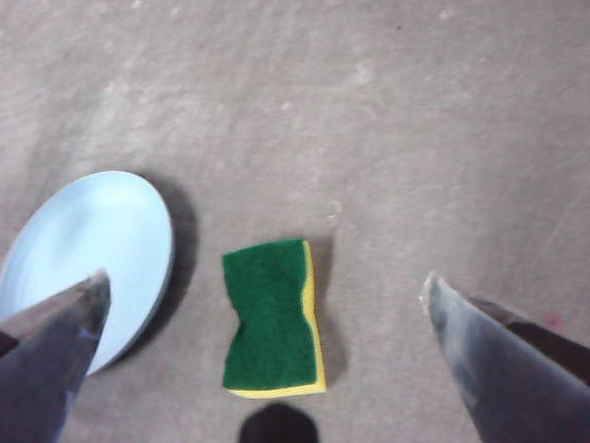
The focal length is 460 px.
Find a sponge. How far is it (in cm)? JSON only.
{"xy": [276, 351], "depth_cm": 30.3}
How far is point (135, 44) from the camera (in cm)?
58.6
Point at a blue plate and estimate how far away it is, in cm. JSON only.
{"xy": [107, 220], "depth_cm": 45.9}
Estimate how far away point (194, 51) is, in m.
0.529
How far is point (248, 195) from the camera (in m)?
0.410
